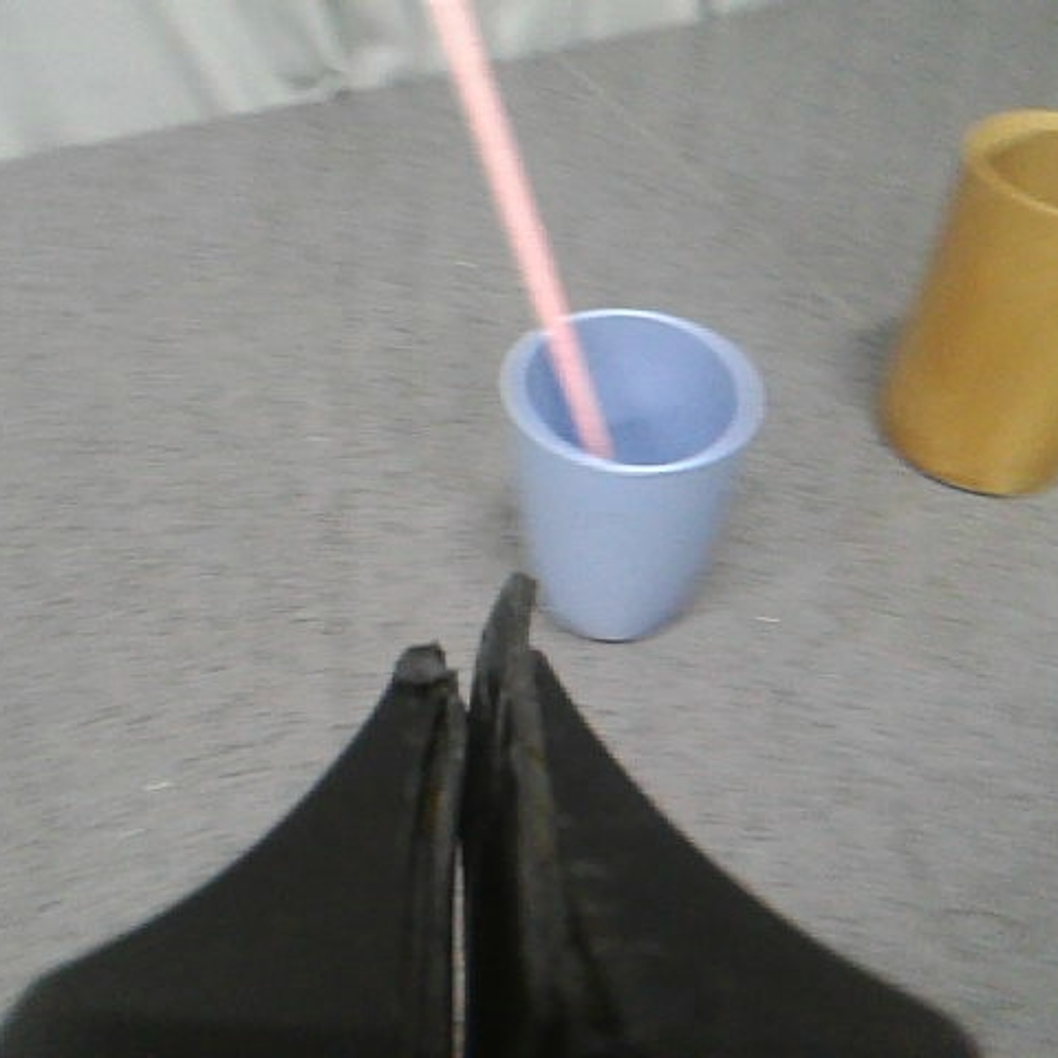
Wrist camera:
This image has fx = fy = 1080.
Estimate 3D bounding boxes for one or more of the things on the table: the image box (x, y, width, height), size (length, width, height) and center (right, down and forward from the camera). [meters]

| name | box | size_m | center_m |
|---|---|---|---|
| light blue cup | [500, 311, 265, 330] | [0.078, 0.076, 0.107] | [0.032, -0.009, 0.380] |

